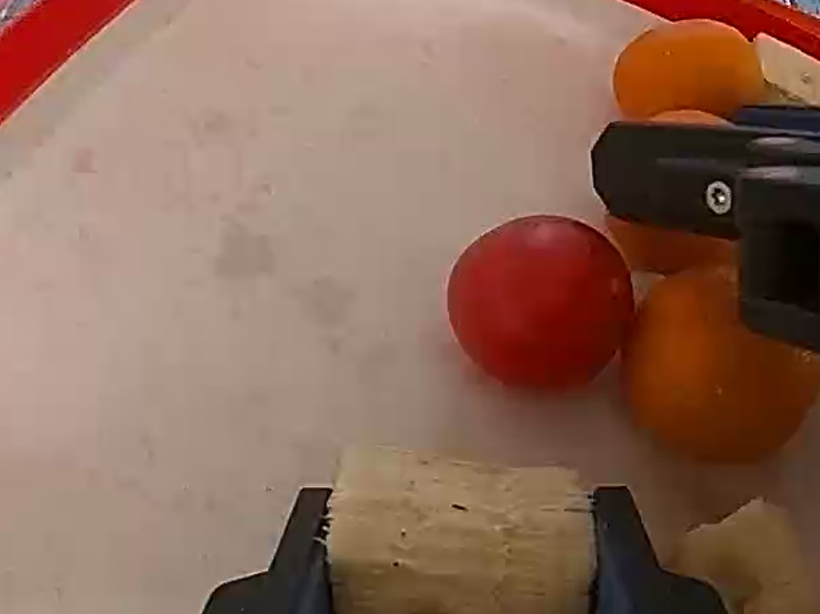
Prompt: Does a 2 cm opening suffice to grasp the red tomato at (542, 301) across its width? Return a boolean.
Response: false

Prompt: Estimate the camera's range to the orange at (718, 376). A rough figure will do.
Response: Estimated at 13 cm.

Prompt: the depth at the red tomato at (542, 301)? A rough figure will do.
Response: The camera is 13 cm from the red tomato at (542, 301).

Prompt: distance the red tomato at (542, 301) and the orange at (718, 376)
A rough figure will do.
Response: Close to 3 cm.

